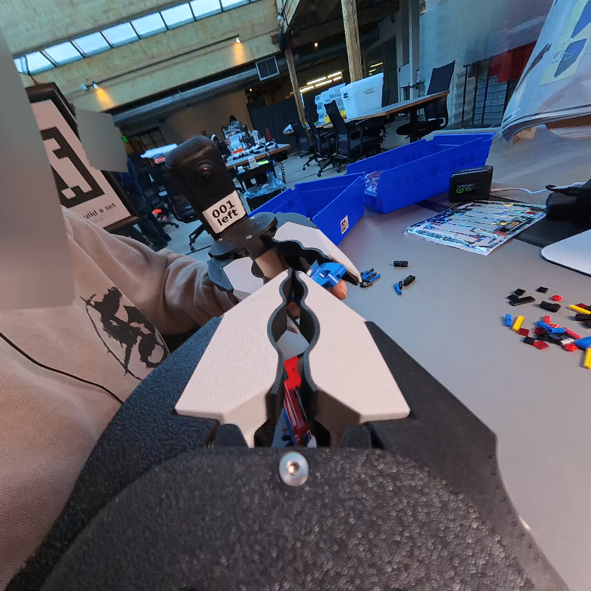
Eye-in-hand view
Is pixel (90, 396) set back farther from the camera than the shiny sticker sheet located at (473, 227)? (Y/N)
N

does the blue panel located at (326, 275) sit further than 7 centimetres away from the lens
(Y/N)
Y

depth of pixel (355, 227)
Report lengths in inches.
It's roughly 24.1 inches from the lens.

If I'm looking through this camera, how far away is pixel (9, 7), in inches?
Roughly 131.2 inches from the viewpoint.

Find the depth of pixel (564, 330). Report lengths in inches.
9.8 inches from the camera.

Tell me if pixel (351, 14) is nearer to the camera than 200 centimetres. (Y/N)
N

